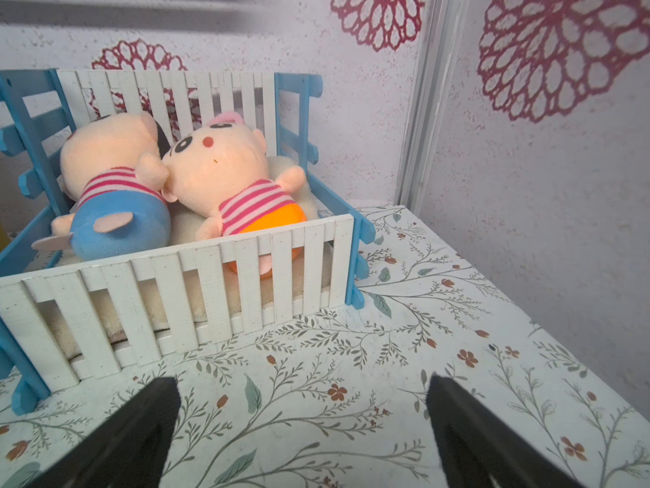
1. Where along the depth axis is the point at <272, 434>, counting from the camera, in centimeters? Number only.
20.1
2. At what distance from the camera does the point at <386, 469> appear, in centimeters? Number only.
19.3
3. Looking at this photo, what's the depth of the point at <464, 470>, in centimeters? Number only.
8.6
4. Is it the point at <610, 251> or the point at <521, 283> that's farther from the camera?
point at <521, 283>
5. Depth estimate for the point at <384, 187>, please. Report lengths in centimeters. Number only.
58.4
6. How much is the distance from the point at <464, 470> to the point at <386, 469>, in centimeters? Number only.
13.3
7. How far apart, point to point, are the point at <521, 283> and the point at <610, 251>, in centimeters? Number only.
9.9
